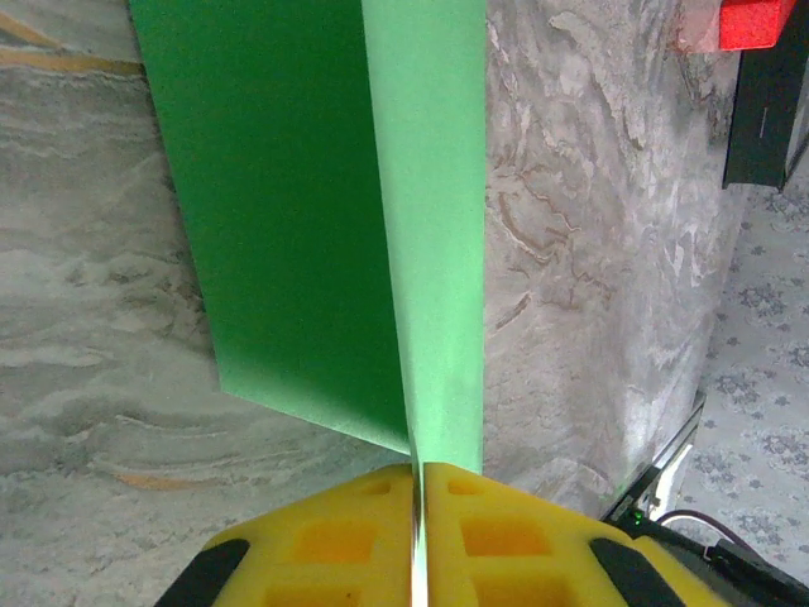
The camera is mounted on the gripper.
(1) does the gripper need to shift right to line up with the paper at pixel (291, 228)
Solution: No
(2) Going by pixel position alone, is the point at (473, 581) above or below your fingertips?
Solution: Below
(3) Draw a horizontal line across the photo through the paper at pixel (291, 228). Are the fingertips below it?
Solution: Yes
